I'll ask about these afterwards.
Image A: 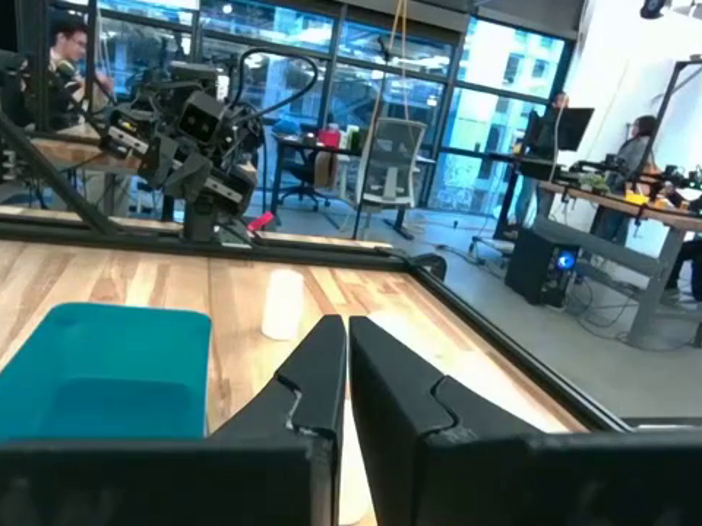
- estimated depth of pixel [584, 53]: 5.03 meters.
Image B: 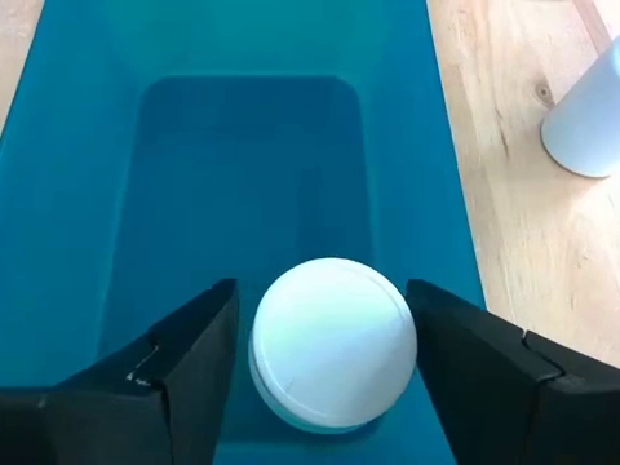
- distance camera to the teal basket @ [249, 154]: 0.19 meters.
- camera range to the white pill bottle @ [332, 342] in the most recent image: 0.09 meters.
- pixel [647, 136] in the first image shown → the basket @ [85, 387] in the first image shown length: 4.33 meters.
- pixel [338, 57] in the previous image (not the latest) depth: 4.62 meters.
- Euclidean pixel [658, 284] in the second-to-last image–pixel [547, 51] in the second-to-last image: 3.18 meters.
